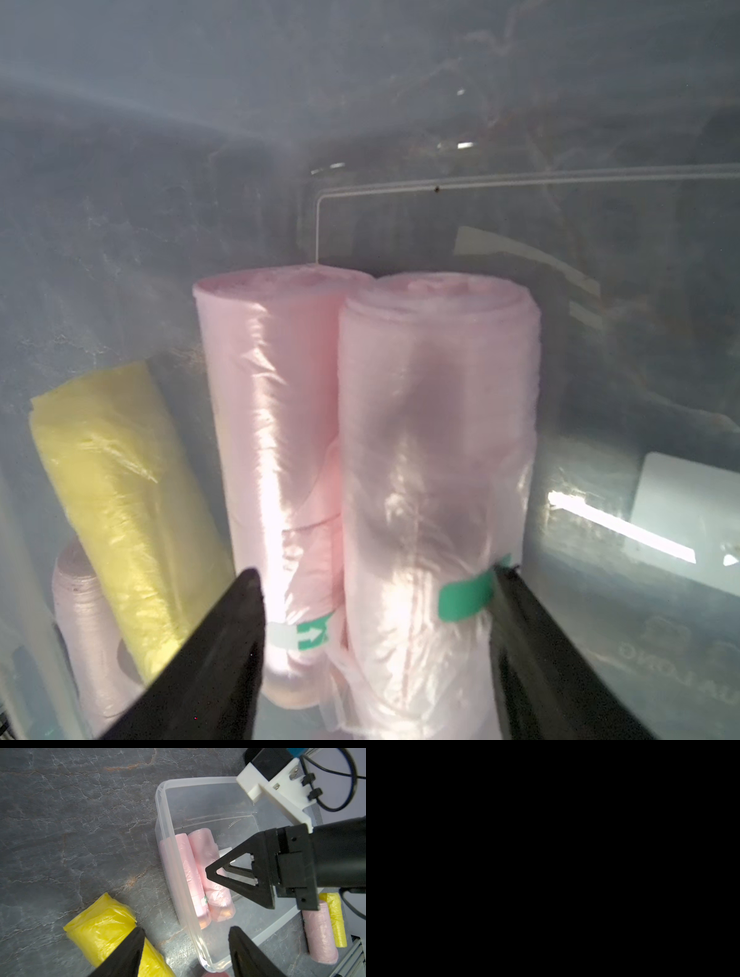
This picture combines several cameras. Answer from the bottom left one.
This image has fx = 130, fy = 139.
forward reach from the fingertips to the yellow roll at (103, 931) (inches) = 1
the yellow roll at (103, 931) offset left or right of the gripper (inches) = left: 3
